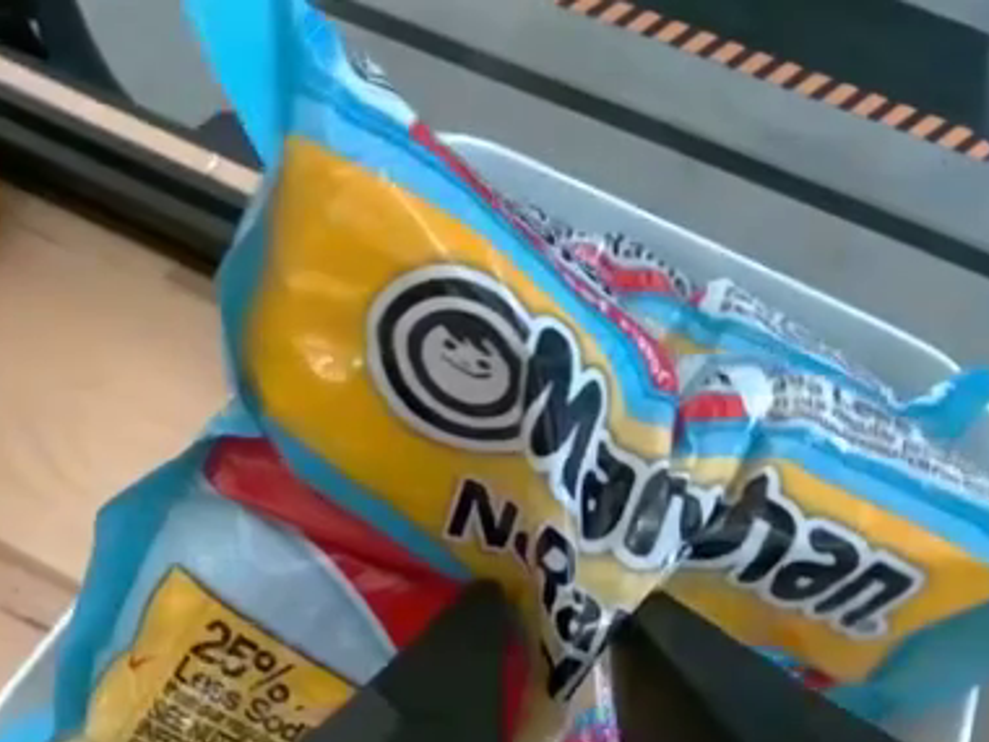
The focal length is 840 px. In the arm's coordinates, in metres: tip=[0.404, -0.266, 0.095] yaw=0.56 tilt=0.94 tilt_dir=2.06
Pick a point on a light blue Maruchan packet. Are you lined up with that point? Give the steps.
Light blue Maruchan packet: at (628, 495)
Spot straight below the gripper: (563, 617)
Gap right in the image ≈ 0.004 m
Gap up in the image ≈ 0.004 m
Image right, in the arm's axes = (cos(yaw), sin(yaw)) = (cos(0.56), sin(0.56)) = (0.847, 0.531)
Image up, in the arm's axes = (-sin(yaw), cos(yaw)) = (-0.531, 0.847)
Move = gap right × image right + gap up × image up = 0.004 × (0.847, 0.531) + 0.004 × (-0.531, 0.847) = (0.001, 0.006) m
Target = tip + move = (0.404, -0.266) + (0.001, 0.006) = (0.405, -0.260) m
Distance to move = √(0.001² + 0.006²) = 0.006 m
Lined up (within 0.02 m)? 0.006 < 0.02, so yes
